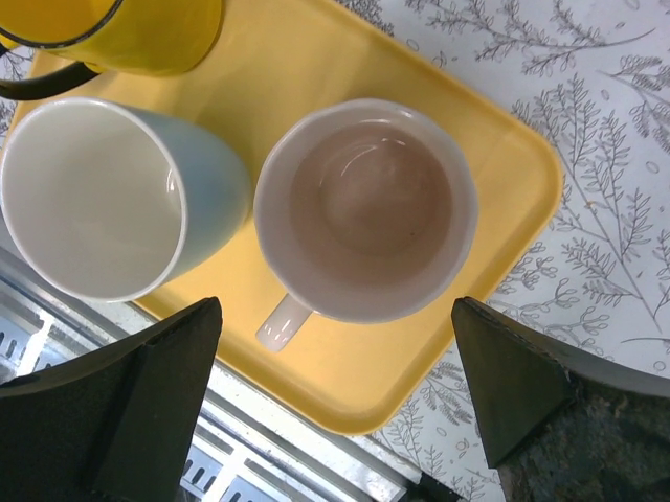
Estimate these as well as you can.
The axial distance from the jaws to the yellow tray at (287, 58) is 6.2 in.
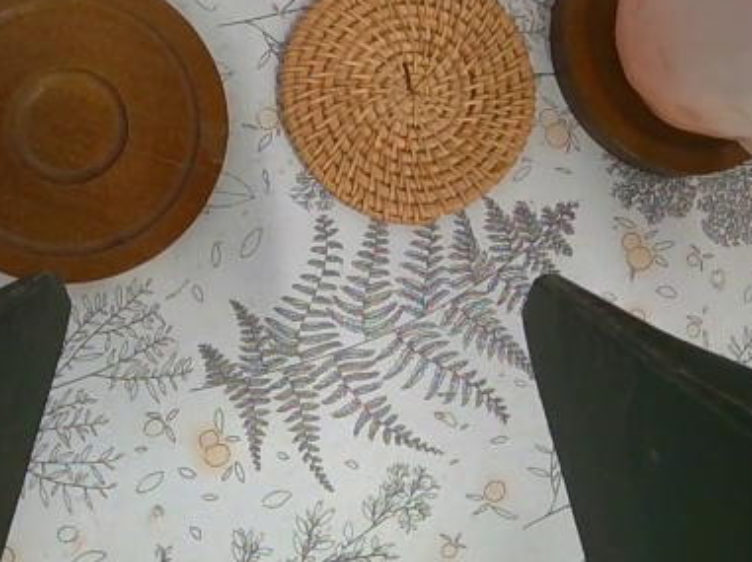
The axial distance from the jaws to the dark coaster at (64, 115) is 4.2 in.
